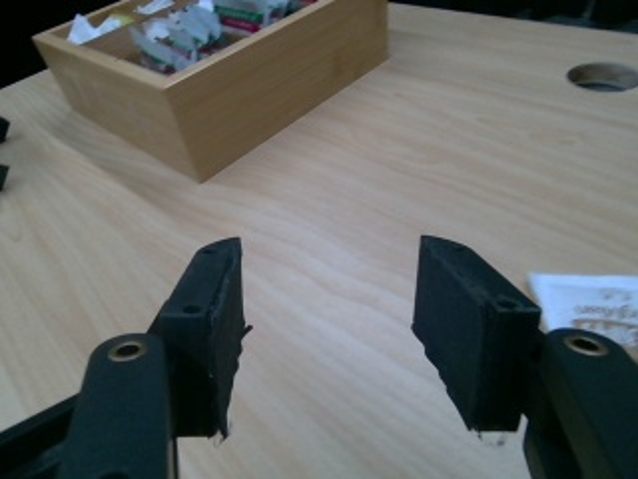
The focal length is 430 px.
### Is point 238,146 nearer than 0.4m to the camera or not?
yes

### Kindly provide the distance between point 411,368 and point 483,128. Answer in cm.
20.1

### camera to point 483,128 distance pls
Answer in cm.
32.0

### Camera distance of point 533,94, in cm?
34.3

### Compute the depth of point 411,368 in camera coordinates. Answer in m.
0.196

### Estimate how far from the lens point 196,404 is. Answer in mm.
74

